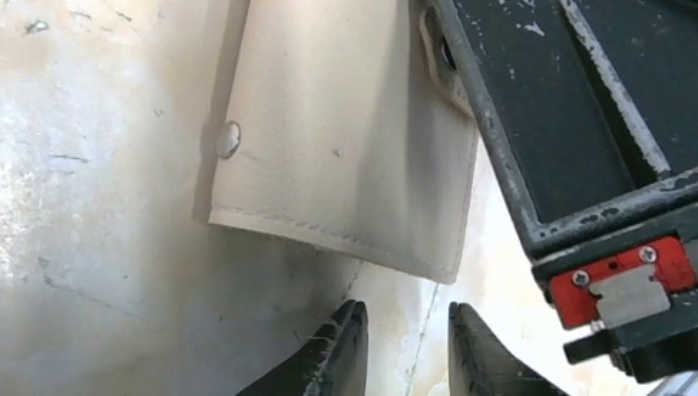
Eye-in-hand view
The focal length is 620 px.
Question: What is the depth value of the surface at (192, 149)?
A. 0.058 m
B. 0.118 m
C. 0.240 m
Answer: B.

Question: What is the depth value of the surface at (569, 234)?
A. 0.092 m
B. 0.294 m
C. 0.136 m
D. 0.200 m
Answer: A.

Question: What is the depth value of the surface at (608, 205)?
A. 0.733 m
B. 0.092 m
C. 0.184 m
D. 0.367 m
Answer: B.

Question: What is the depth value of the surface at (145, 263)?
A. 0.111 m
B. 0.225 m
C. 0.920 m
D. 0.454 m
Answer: A.

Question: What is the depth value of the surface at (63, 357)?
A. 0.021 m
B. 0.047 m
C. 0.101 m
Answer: C.

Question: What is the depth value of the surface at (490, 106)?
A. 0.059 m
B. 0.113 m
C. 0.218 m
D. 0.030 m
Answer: B.

